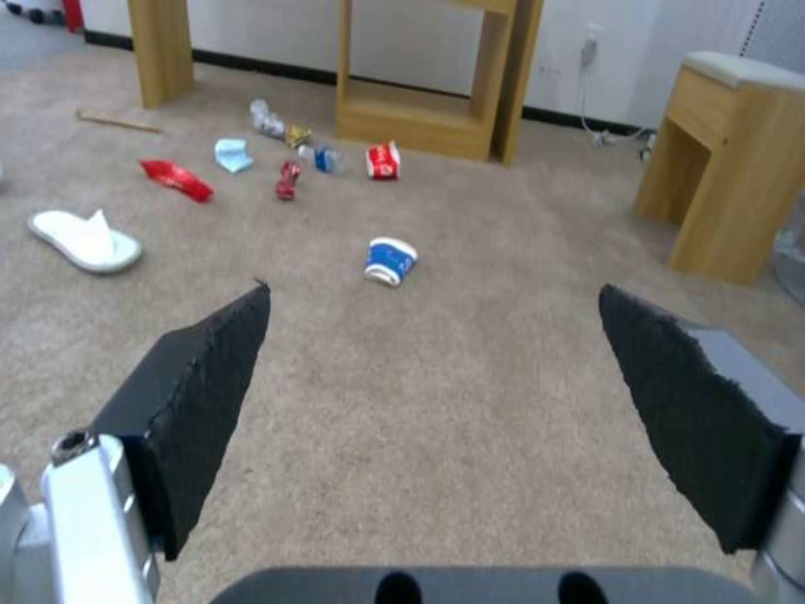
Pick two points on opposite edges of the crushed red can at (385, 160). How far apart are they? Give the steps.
Real size ≈ 11.0 cm
Edges: (366, 160), (400, 160)
Size in pixels = 400 - 366 = 34 px
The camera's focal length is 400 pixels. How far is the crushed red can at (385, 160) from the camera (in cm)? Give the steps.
Depth = focal length · real size / size in pixels = 400 · 11.0 / 34 = 129.4 cm
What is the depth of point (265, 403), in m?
0.63
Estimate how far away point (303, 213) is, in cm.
106.4
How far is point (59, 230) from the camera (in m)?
0.82
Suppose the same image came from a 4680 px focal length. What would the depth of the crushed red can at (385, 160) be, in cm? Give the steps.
Depth = focal length · real size / size in pixels = 4680 · 11.0 / 34 = 1514.1 cm
